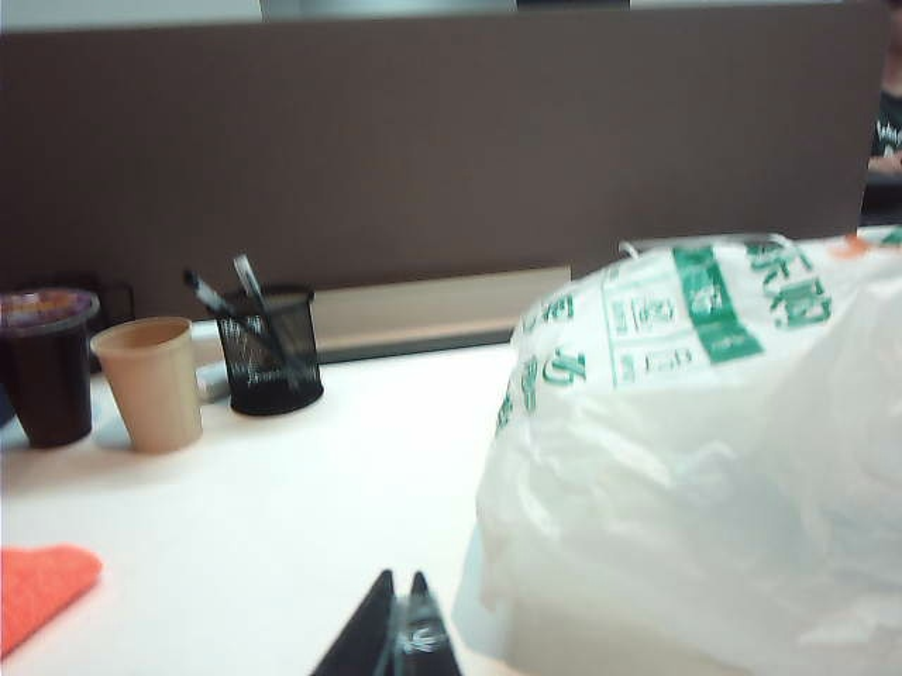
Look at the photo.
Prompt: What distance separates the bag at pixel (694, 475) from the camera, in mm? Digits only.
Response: 266

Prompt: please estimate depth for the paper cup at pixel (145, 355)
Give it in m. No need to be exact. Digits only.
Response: 0.47

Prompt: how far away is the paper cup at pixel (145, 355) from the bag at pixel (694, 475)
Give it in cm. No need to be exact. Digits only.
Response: 39

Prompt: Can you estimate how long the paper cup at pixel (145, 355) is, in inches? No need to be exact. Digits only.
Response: 4

